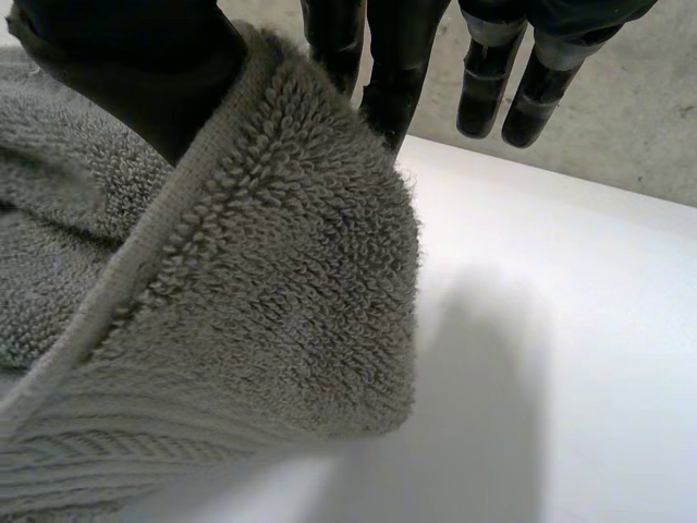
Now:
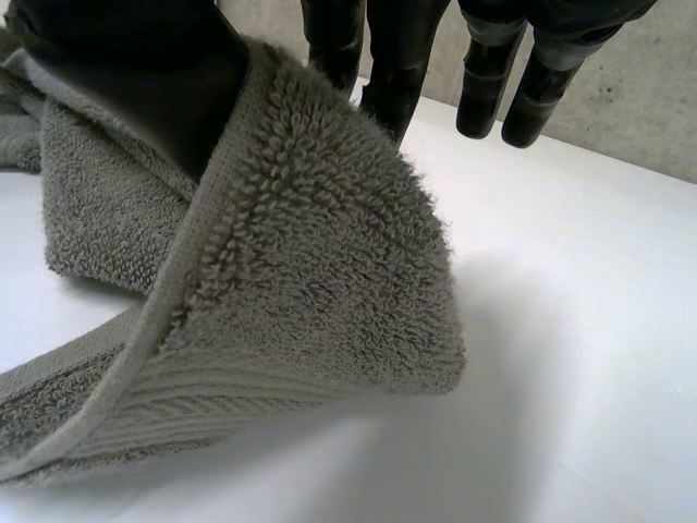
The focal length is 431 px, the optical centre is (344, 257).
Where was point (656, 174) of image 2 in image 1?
[559, 175]
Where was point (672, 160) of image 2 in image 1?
[571, 161]
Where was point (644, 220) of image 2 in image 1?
[554, 219]
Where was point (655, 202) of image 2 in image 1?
[561, 201]
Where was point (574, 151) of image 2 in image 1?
[485, 160]
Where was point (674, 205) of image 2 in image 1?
[578, 202]
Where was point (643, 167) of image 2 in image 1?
[547, 169]
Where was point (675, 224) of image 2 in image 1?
[581, 220]
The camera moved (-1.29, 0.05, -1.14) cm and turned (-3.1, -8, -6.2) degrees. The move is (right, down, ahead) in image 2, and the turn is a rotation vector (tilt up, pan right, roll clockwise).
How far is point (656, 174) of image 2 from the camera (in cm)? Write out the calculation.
In image 1: (559, 175)
Lens distortion: small
Corrected for the turn = (559, 175) rotated by (3.1, 8, 6.2) degrees = (653, 172)
Shift in x = 653 - 656 = -3 px, too small to triangulate
Depth ≈ 53.1 cm
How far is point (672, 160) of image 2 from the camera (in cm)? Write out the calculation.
In image 1: (571, 161)
Lens distortion: small
Corrected for the turn = (571, 161) rotated by (3.1, 8, 6.2) degrees = (670, 157)
Shift in y = 157 - 160 = -3 px, too small to triangulate
Depth ≈ 53.1 cm
